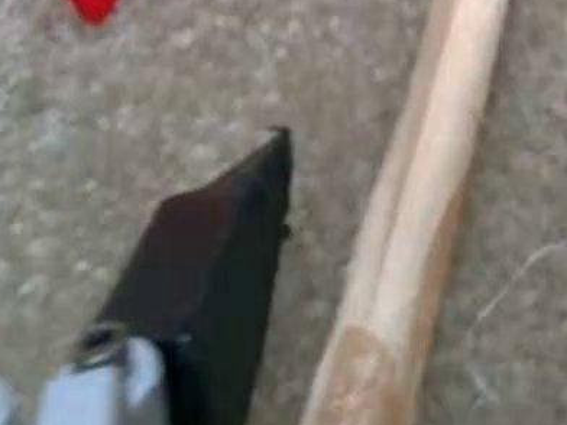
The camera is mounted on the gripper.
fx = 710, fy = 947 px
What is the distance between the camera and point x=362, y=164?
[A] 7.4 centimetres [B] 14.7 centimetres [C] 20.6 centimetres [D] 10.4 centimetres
[B]
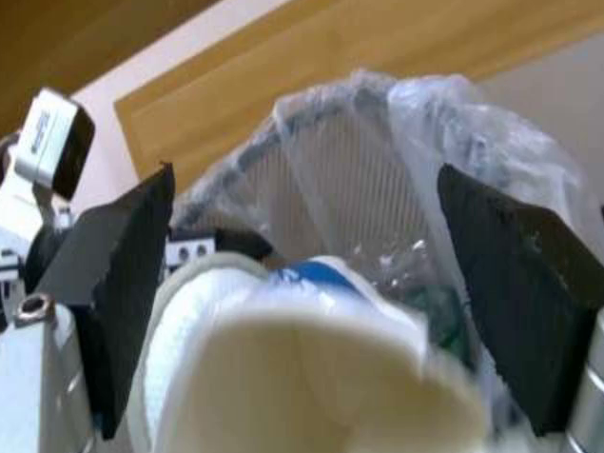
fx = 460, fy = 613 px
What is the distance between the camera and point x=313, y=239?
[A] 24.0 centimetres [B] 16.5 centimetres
[A]
